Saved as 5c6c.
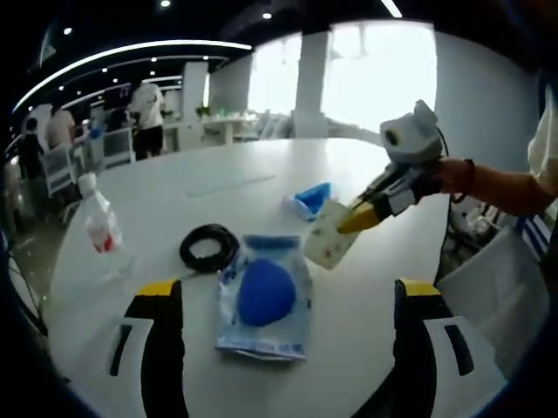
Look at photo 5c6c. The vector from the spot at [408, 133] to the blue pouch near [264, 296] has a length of 27.7cm.
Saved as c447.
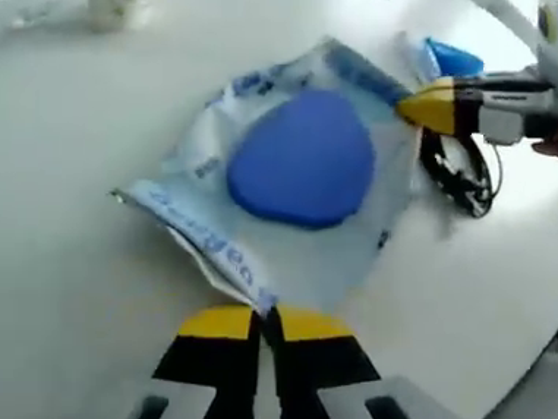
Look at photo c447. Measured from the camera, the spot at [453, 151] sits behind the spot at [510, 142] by 10.5cm.
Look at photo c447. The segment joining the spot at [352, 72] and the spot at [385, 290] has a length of 16.0cm.
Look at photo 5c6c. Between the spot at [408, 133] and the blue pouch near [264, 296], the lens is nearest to the spot at [408, 133].
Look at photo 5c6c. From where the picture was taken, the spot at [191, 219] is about 37.8cm away.
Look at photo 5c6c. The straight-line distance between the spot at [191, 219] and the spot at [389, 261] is 42.7cm.
